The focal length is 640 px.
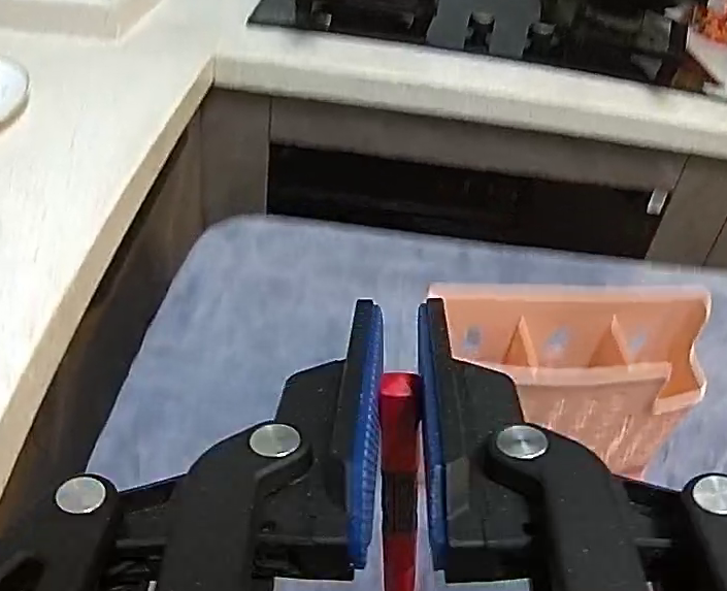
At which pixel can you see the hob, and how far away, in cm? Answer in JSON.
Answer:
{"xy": [480, 20], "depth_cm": 82.7}

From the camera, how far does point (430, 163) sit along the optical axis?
2.750ft

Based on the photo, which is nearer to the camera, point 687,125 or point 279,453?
point 279,453

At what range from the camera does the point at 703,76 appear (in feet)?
2.901

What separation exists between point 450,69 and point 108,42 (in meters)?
0.446

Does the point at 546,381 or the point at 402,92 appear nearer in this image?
the point at 546,381

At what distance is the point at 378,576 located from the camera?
1.242 ft

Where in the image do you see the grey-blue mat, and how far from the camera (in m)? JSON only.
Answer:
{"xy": [253, 308], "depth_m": 0.535}

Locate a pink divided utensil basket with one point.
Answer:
(583, 370)

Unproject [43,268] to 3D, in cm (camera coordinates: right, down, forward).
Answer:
(-23.9, -1.0, 43.4)

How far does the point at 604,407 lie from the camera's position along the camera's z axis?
13.77 inches

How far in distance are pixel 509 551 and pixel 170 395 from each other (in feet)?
1.406

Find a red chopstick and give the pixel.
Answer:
[397, 566]

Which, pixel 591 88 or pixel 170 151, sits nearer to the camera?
pixel 170 151

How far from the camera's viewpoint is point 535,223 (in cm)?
90.2

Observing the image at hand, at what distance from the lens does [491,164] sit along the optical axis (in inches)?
32.65

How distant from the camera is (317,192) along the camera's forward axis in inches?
34.88

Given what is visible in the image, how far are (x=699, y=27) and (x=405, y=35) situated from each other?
695mm

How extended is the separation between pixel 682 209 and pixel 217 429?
2.499 ft

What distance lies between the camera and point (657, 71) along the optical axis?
0.872 metres

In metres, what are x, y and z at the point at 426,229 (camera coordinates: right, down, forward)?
(0.092, -0.096, 0.920)
